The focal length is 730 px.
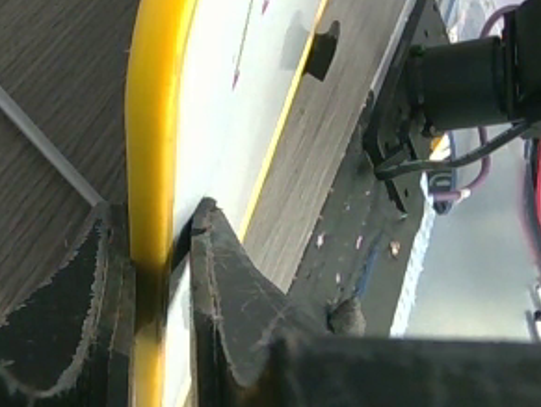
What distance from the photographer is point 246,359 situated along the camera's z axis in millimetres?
77

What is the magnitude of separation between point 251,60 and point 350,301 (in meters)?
0.287

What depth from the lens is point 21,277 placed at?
0.741 ft

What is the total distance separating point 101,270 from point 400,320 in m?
0.411

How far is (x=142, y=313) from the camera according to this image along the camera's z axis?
0.419 ft

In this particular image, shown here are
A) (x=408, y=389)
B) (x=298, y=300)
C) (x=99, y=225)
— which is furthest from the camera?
(x=298, y=300)

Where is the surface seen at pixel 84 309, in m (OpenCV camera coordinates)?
(-0.024, 0.013, 0.092)

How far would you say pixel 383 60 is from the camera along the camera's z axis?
52.0 cm

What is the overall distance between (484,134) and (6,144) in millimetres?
520

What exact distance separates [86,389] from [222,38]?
5.8 cm

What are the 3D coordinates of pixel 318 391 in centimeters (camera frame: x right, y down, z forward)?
(0.2, 0.9, 3.8)

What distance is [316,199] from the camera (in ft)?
1.348

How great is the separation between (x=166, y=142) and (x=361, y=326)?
1.102 feet

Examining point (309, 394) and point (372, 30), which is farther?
point (372, 30)

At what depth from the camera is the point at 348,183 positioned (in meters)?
0.448

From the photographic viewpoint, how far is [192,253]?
118mm

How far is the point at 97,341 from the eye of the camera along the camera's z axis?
8.3cm

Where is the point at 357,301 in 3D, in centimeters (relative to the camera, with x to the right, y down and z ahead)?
(4.9, 5.6, 43.8)

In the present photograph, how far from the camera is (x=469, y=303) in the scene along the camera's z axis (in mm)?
633

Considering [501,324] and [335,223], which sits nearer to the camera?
[335,223]

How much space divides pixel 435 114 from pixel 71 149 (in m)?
0.334

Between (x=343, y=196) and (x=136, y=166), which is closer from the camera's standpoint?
(x=136, y=166)

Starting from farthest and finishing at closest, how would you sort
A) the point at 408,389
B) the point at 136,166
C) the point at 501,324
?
the point at 501,324 → the point at 136,166 → the point at 408,389
